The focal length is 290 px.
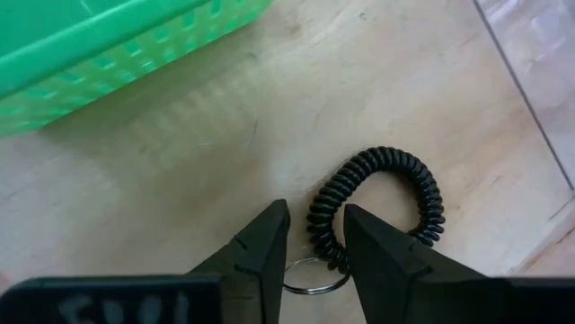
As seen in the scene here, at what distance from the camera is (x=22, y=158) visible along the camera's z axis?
0.284 feet

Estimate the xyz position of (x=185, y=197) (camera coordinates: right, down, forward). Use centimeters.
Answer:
(-3.5, 1.1, 9.6)

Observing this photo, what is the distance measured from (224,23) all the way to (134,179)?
0.056m

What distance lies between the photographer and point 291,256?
104mm

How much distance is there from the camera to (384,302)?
0.073 m

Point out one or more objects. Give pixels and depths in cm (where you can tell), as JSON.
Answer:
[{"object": "green tray", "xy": [107, 54]}, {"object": "black keychain", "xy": [382, 202], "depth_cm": 11.1}]

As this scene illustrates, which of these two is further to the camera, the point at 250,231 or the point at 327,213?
the point at 327,213

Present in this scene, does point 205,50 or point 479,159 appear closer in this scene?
point 205,50

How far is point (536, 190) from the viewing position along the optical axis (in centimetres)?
12.4

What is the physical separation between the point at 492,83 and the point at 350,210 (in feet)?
0.266

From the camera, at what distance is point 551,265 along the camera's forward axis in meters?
0.127

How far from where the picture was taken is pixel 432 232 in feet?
0.362

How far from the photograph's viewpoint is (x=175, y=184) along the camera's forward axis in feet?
0.313

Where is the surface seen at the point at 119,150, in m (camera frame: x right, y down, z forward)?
(-0.054, -0.004, 0.092)

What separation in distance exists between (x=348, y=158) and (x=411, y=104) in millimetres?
33

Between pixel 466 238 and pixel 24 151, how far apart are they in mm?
159

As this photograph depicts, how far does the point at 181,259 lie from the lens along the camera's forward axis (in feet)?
0.317
